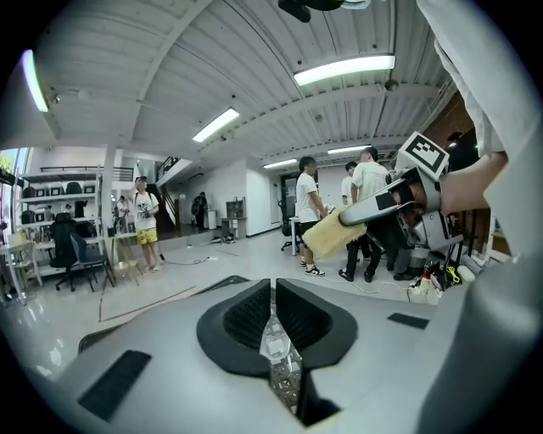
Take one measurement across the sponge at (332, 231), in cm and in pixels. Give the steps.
Actual span: about 5.1 cm
Edge pixels: (323, 219), (344, 246)
Span in the image = sqrt((344 - 323)^2 + (246 - 219)^2) = 34 px
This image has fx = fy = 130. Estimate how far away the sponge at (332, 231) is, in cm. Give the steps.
Distance = focal length * actual span / span in the image = 130 * 5.1 / 34 = 19.5 cm
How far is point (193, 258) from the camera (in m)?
2.34
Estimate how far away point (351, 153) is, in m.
3.73
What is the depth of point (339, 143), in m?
3.26
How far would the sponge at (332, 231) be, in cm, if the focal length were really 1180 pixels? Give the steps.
Distance = focal length * actual span / span in the image = 1180 * 5.1 / 34 = 177.0 cm
